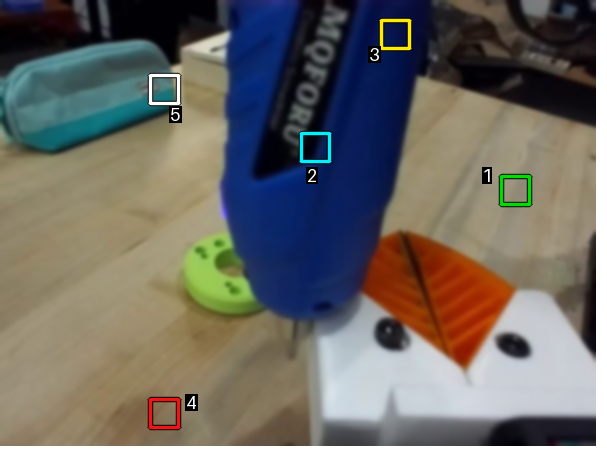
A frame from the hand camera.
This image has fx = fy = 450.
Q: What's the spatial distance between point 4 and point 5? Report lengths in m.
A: Somewhere around 0.466 m.
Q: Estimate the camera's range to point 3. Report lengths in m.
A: The camera is 0.081 m from point 3.
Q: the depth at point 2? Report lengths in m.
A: I'd say 0.087 m.
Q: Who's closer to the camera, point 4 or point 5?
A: Point 4 is the nearer one.
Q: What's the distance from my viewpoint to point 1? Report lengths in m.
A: Around 0.594 m.
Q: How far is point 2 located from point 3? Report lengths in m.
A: Estimated: 0.024 m.
